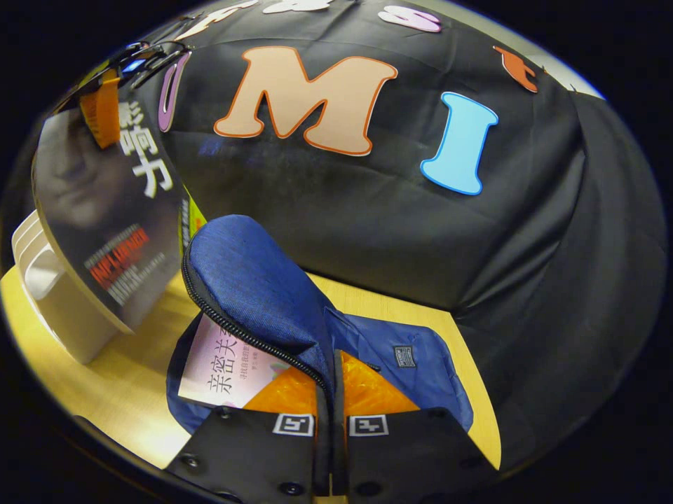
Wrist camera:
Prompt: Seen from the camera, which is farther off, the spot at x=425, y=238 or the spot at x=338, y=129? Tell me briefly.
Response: The spot at x=425, y=238 is farther.

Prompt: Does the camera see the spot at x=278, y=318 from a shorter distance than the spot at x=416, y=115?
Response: Yes

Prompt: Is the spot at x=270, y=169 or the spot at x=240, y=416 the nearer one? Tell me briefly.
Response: The spot at x=240, y=416 is nearer the lens.

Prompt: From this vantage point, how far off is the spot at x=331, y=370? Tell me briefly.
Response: It's roughly 10.0 centimetres from the lens.

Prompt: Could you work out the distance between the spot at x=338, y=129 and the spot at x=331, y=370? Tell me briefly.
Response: Close to 49.0 centimetres.

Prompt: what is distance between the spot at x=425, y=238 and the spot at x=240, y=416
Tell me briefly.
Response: ~54.2 centimetres

